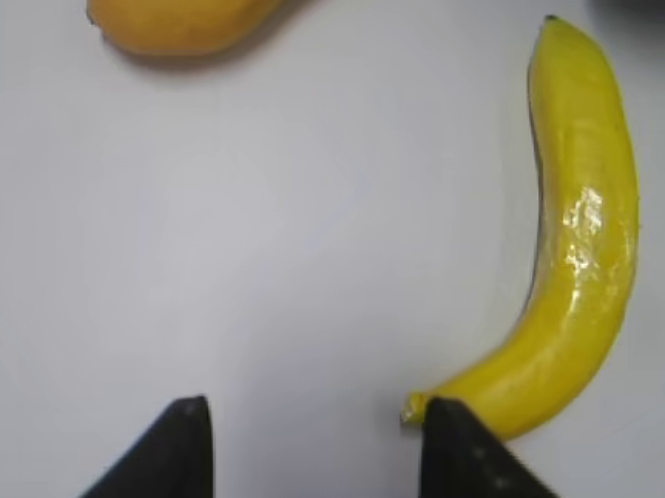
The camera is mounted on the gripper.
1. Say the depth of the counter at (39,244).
286 millimeters
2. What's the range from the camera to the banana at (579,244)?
292 millimeters
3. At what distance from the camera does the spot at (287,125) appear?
309 millimeters
